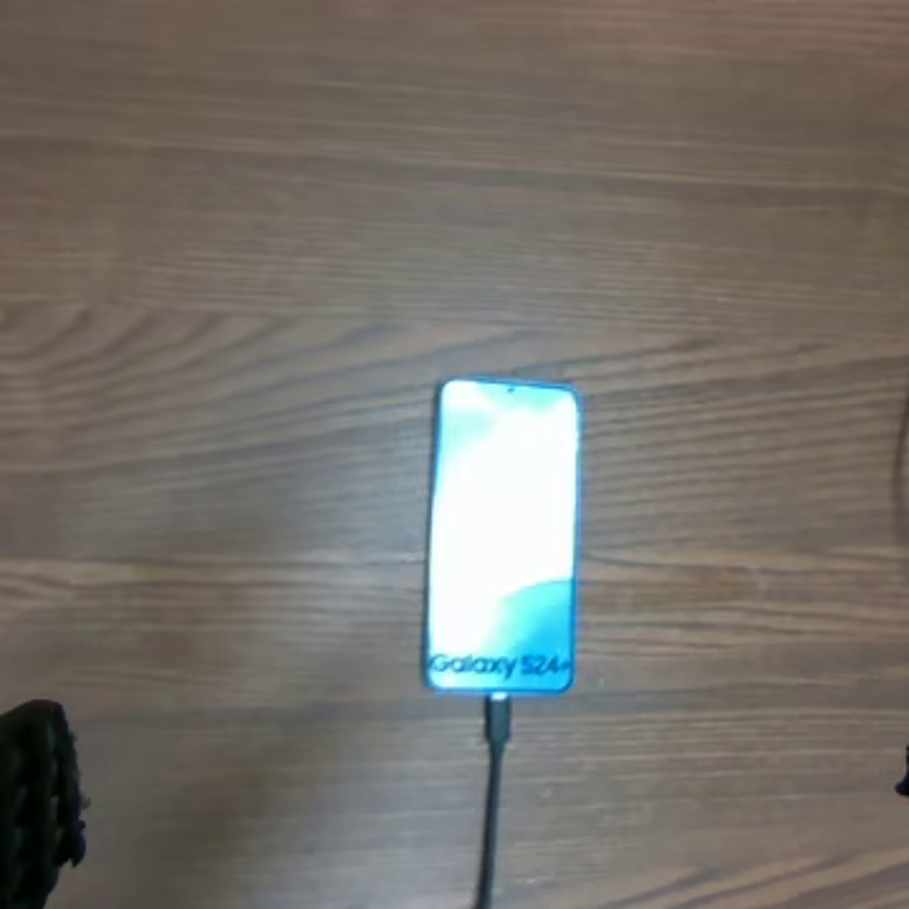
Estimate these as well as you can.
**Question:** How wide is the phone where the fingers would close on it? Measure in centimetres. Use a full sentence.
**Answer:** To grasp the phone, the gripper must open about 7.5 cm.

